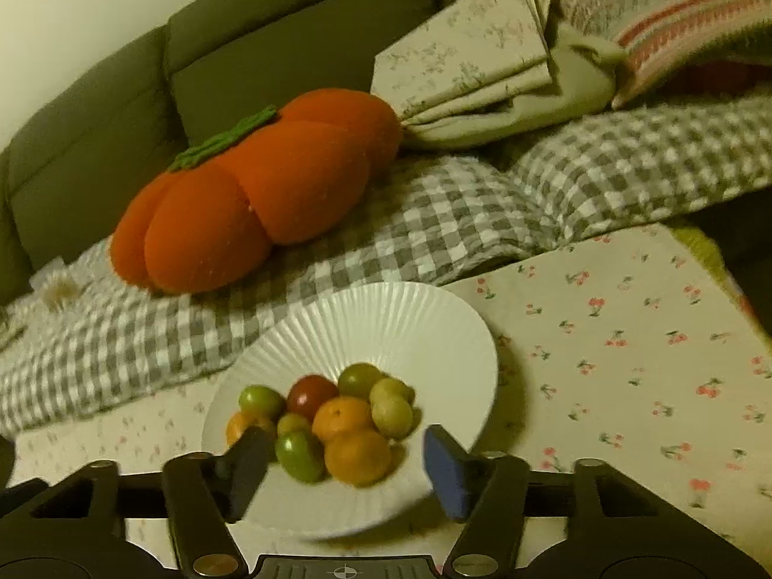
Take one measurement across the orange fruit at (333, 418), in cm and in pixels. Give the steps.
Actual size ~ 3.9 cm
Edges: (312, 427), (369, 405)
Size in the image = sqrt((369 - 312)**2 + (427 - 405)**2) = 61 px
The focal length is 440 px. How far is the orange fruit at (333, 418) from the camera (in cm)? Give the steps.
Distance = focal length * actual size / size in the image = 440 * 3.9 / 61 = 28.1 cm
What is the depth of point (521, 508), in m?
0.072
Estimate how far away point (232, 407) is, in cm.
33.0
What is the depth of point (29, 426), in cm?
49.5
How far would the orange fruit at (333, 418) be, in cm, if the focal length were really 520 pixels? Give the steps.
Distance = focal length * actual size / size in the image = 520 * 3.9 / 61 = 33.2 cm
